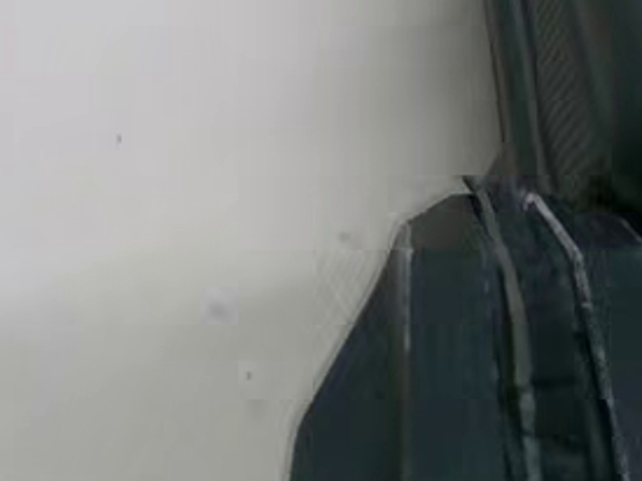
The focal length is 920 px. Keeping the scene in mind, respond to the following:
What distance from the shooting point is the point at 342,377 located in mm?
65

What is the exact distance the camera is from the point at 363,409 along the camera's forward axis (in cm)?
6.2

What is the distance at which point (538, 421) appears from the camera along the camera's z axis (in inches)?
2.29

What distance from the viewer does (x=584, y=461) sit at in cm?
5.6

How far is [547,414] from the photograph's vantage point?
5.8cm

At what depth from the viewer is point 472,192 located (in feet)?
0.261

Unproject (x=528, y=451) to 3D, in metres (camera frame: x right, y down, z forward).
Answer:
(0.013, 0.013, 0.057)

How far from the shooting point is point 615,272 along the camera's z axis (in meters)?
0.067

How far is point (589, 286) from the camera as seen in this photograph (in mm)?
65

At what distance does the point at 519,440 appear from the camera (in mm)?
57
